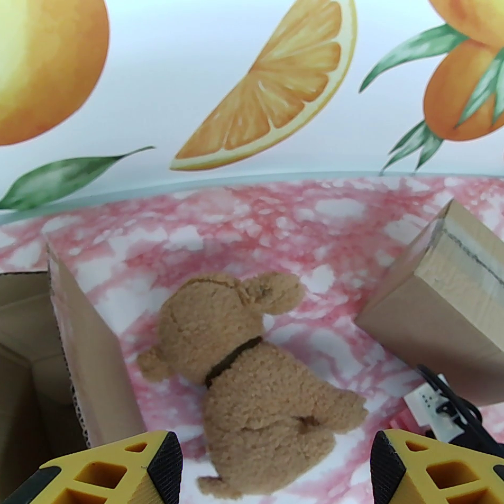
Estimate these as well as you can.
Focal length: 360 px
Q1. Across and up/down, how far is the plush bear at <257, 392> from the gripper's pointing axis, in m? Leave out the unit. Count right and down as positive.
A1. -0.003, 0.146

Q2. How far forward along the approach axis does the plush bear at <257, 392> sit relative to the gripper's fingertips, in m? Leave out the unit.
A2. 0.158

